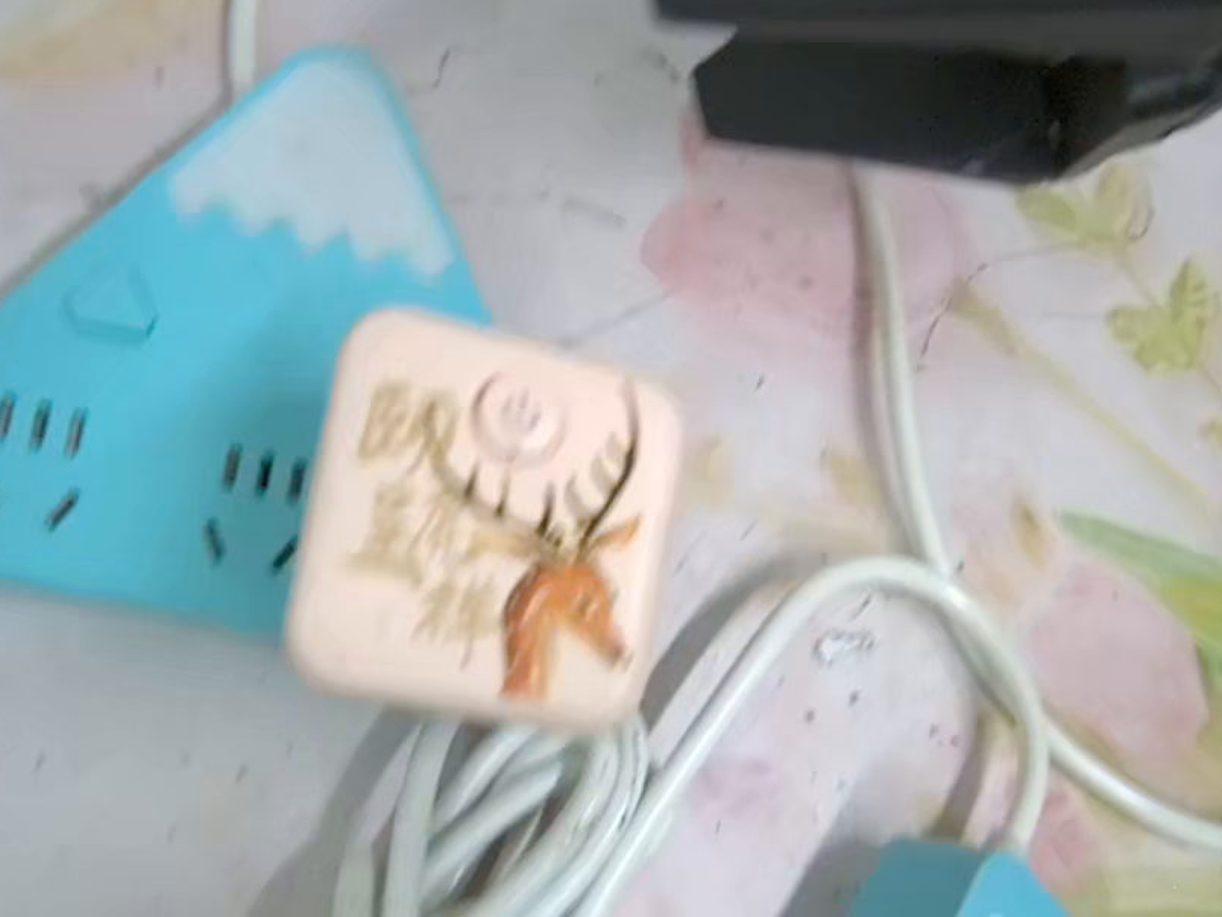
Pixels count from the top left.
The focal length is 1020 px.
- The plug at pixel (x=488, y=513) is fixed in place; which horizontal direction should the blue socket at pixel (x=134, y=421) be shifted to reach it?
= right
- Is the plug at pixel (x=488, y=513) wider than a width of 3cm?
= yep
